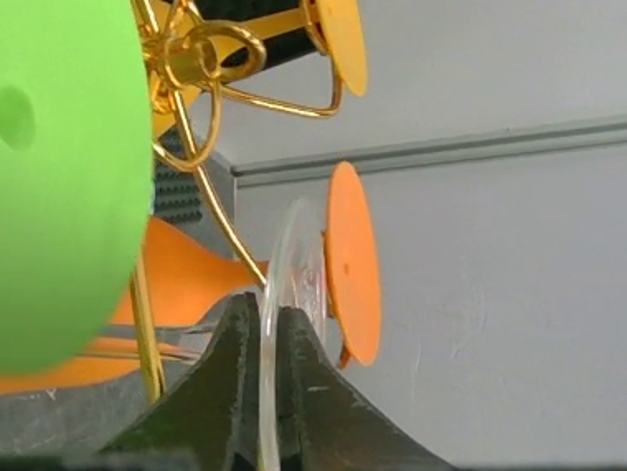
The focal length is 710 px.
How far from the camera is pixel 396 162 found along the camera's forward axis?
0.977 meters

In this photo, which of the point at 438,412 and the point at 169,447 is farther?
the point at 438,412

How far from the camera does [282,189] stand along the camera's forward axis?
102.7 centimetres

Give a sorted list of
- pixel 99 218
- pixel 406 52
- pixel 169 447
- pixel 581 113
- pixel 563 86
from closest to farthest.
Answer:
pixel 169 447, pixel 99 218, pixel 406 52, pixel 563 86, pixel 581 113

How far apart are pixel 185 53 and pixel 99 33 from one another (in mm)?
73

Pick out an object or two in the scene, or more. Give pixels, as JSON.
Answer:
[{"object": "clear wine glass", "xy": [297, 268]}]

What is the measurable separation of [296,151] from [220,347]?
2.900 feet

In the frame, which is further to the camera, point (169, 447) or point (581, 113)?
point (581, 113)

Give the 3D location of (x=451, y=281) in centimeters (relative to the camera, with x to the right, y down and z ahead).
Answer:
(17.4, 5.9, 91.8)

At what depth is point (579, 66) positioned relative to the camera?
78.4 cm

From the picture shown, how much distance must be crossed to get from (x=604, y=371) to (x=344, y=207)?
0.674 m

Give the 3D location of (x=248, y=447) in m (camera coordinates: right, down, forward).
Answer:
(-0.008, 0.024, 0.082)

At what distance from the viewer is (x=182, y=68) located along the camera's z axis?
0.191 meters

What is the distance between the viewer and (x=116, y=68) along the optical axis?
122 millimetres

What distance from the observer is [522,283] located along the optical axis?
34.99 inches

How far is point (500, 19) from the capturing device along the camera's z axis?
2.311 ft

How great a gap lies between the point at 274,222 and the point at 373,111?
0.229 metres

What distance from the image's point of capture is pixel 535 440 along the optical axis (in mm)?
831
